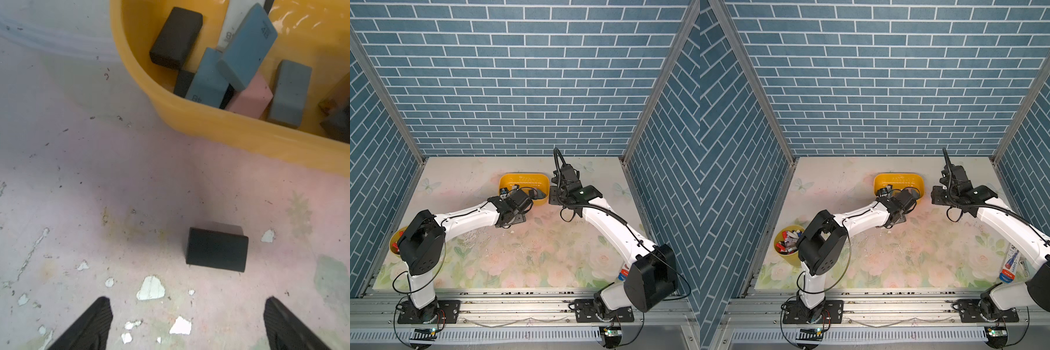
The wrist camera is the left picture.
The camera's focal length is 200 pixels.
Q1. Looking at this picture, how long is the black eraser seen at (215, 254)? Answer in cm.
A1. ~4 cm

